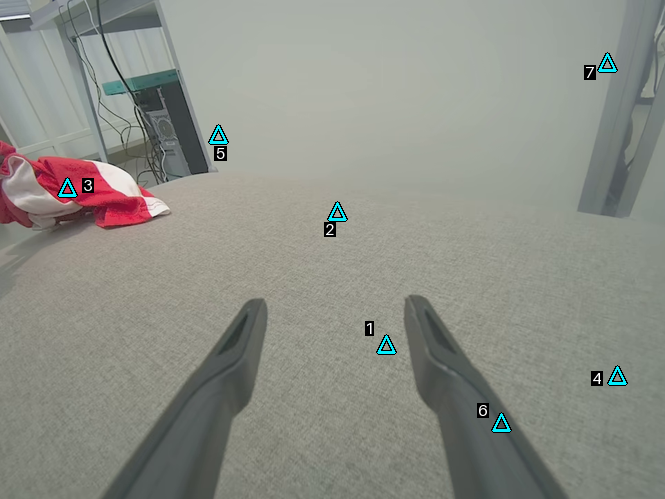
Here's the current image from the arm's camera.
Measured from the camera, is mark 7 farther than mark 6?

Yes

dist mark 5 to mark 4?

1.016 metres

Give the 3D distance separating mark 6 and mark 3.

0.463 metres

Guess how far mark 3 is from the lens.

0.376 metres

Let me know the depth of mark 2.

0.335 metres

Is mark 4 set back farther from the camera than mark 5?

No

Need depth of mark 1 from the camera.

0.174 metres

